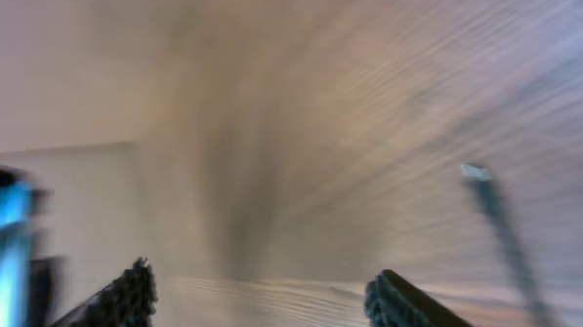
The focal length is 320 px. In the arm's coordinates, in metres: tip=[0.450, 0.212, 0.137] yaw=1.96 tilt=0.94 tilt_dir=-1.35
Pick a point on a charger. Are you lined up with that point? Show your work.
Charger: at (478, 175)
Where the gripper would land if lowered vertically: (479, 186)
Gap right in the picture ≈ -0.002 m
Gap up in the picture ≈ 0.006 m
Picture right, in the arm's axes = (cos(yaw), sin(yaw)) = (cos(1.96), sin(1.96)) = (-0.379, 0.925)
Picture up, in the arm's axes = (-sin(yaw), cos(yaw)) = (-0.925, -0.379)
Move = gap right × picture right + gap up × picture up = -0.002 × (-0.379, 0.925) + 0.006 × (-0.925, -0.379) = (-0.005, -0.004) m
Target = tip + move = (0.450, 0.212) + (-0.005, -0.004) = (0.445, 0.208) m
Length of the move = √((-0.005)² + (-0.004)²) = 0.006 m
Lined up (within 0.02 m)? 0.006 < 0.02, so yes
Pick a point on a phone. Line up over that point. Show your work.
Phone: at (0, 267)
Where the gripper would land if lowered vertically: (479, 186)
Gap right in the picture ≈ -0.134 m
Gap up in the picture ≈ -0.038 m
Picture right, in the arm's axes = (cos(yaw), sin(yaw)) = (cos(1.96), sin(1.96)) = (-0.379, 0.925)
Picture up, in the arm's axes = (-sin(yaw), cos(yaw)) = (-0.925, -0.379)
Move = gap right × picture right + gap up × picture up = -0.134 × (-0.379, 0.925) + (-0.038) × (-0.925, -0.379) = (0.086, -0.110) m
Target = tip + move = (0.450, 0.212) + (0.086, -0.110) = (0.536, 0.102) m
Length of the move = √(0.086² + (-0.110)²) = 0.140 m
Lined up already (within 0.02 m)? 0.140 ≥ 0.02, so no
